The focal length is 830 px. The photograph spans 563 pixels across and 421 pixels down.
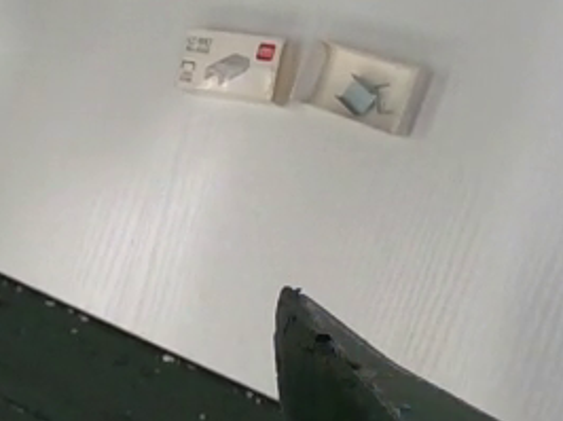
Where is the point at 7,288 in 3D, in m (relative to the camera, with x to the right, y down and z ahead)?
(-0.155, 0.045, 0.453)

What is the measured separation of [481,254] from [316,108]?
99mm

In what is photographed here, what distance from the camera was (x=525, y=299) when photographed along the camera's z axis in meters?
0.361

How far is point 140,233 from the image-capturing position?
1.398 ft

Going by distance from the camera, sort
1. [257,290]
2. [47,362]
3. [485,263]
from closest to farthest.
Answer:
1. [485,263]
2. [257,290]
3. [47,362]

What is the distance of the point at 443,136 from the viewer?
37.5cm

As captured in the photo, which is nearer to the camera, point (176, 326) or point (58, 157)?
point (176, 326)

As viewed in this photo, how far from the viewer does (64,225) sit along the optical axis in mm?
443

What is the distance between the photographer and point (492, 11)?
37.0 centimetres

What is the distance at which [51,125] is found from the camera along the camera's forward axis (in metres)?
0.450

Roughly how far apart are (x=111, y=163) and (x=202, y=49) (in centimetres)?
8.2

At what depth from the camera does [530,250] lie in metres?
0.361

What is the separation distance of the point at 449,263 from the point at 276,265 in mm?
79

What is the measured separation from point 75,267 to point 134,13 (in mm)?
140

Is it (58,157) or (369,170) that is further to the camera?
(58,157)

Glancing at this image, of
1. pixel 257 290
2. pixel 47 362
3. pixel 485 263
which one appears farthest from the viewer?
pixel 47 362

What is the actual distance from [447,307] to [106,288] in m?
0.173

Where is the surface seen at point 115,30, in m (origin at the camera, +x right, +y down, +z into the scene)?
(-0.089, -0.097, 0.438)

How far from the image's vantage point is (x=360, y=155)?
38.7 centimetres

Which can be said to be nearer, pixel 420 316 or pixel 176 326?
pixel 420 316

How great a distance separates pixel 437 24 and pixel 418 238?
0.094 meters

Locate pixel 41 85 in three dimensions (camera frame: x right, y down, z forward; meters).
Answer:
(-0.135, -0.071, 0.453)

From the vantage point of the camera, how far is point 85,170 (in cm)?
44.0
